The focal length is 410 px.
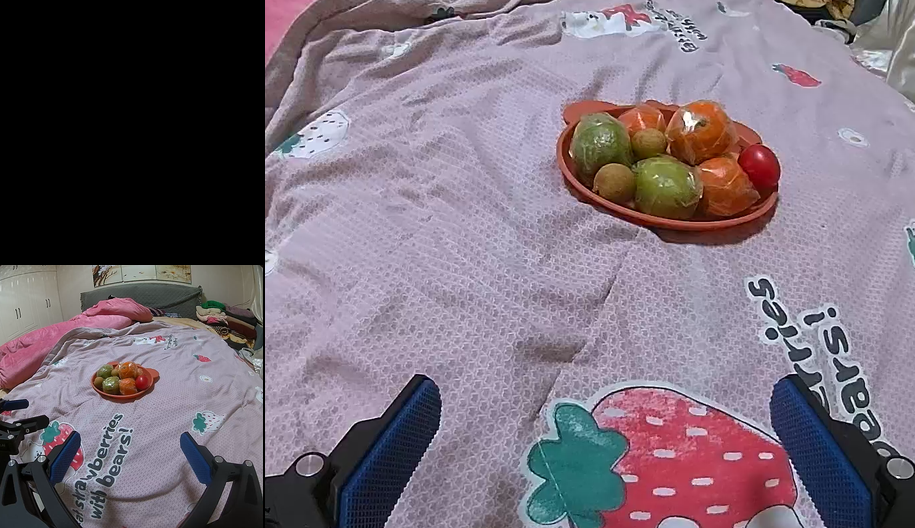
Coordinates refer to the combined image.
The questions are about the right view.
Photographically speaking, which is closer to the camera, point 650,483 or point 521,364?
point 650,483

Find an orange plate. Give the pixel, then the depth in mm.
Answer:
(674, 221), 235 mm

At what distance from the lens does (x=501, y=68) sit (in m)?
0.339

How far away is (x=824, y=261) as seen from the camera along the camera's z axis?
0.231 m

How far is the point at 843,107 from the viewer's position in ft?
1.255

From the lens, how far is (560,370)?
18.2cm

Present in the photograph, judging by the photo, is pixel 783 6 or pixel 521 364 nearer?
pixel 521 364

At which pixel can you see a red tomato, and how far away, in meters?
(760, 165), 0.254 meters

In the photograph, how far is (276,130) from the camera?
261 mm

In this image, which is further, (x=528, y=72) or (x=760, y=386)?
(x=528, y=72)

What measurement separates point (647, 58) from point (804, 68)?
0.793 feet

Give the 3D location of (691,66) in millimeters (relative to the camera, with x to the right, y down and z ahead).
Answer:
(108, -213, 399)

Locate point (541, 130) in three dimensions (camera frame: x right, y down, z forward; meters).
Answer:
(-0.037, -0.100, 0.296)

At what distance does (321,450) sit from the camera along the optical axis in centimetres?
14.1

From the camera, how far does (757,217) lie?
0.243 metres

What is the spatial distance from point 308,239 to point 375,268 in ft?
0.219

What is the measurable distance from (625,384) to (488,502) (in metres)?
0.081

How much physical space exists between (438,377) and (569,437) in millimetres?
62

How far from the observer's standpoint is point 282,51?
253 millimetres
